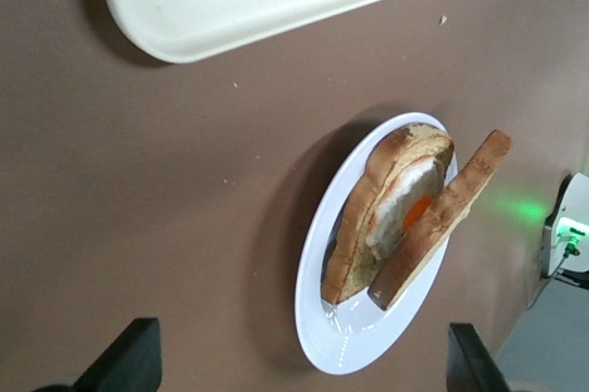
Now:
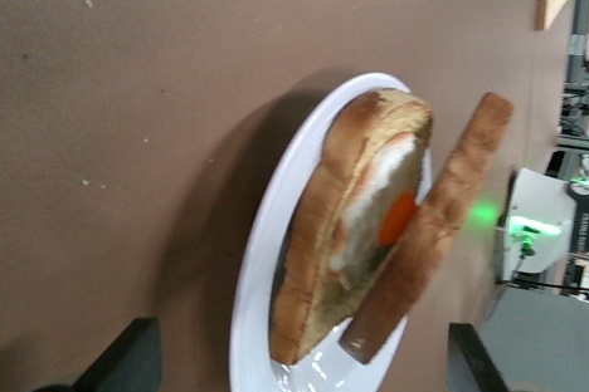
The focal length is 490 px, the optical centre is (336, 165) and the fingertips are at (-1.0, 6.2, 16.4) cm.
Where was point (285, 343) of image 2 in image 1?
[332, 290]
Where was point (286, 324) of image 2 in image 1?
[334, 277]
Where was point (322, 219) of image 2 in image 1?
[362, 211]
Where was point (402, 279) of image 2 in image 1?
[405, 255]
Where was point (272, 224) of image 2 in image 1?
[328, 211]
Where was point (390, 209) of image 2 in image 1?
[411, 208]
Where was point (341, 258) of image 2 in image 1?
[374, 238]
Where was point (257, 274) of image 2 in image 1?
[316, 242]
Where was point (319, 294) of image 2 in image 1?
[357, 260]
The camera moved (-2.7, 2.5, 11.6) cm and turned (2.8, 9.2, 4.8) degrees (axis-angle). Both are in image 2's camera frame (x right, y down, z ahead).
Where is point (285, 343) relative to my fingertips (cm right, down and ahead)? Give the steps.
Match in image 1: (332, 290)
Lens distortion: small, but the point shifts too little to triangulate reliably
Depth by eye ≈ 24.3 cm
Right of the camera = (x − centre x) × depth / focal length = (285 − 336) × 24.3 / 490 = -2.5 cm
Down from the camera = (y − centre y) × depth / focal length = (343 − 165) × 24.3 / 490 = 8.8 cm
Offset = (right, down, depth) − fingertips = (-2.5, 8.8, 24.3) − (-1.0, 6.2, 16.4) = (-1.5, 2.6, 7.9) cm
Is that point where the fingertips would close? no
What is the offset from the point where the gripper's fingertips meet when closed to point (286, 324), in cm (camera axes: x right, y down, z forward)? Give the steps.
Match in image 1: (334, 277)
Lens distortion: small
Without the rotation = (334, 277) rotated by (-2.8, -9.2, -4.8) degrees = (265, 307)
Disparity in x = 265 − 286 = -21 px
Pixels from centre = 265 − 336 = -71 px
Depth = (focal length × move right − pixels from centre × move ahead) / disparity = (490 × (-2.7) − (-71) × 11.6) / (-21) = (-1323 − (-823.6)) / (-21) = -499.4 / (-21) = 23.8 cm
Right of the camera = (x − centre x) × depth / focal length = (286 − 336) × 23.8 / 490 = -2.4 cm
Down from the camera = (y − centre y) × depth / focal length = (324 − 165) × 23.8 / 490 = 7.7 cm
Offset = (right, down, depth) − fingertips = (-2.4, 7.7, 23.8) − (-1.0, 6.2, 16.4) = (-1.4, 1.5, 7.4) cm
Is that point where the fingertips would close? no
